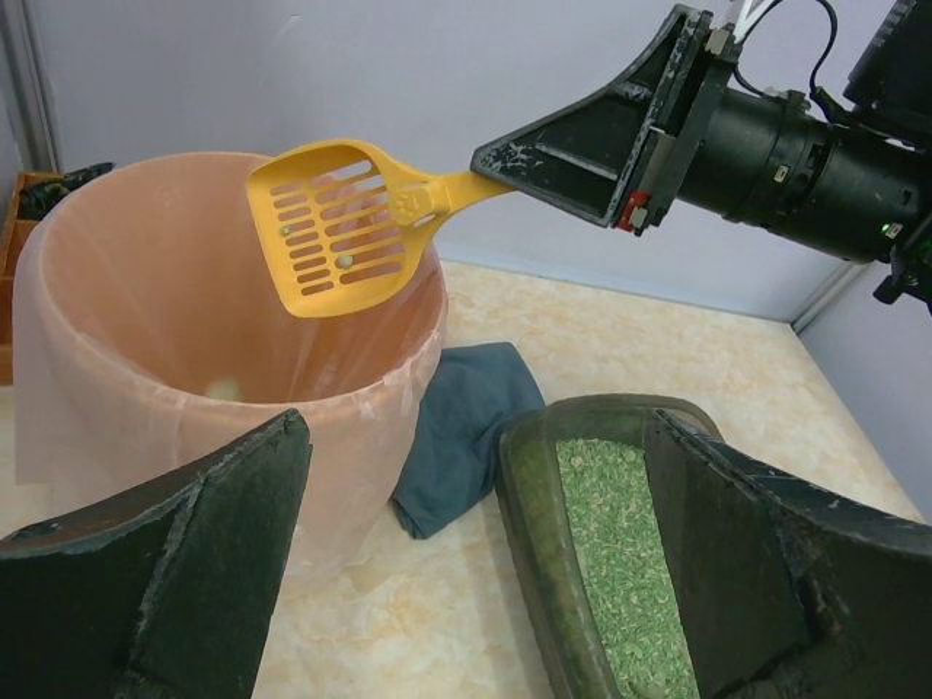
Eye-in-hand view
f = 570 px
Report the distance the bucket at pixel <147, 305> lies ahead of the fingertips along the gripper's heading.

7.5in

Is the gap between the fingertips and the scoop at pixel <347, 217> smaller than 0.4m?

yes

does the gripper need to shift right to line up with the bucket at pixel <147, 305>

no

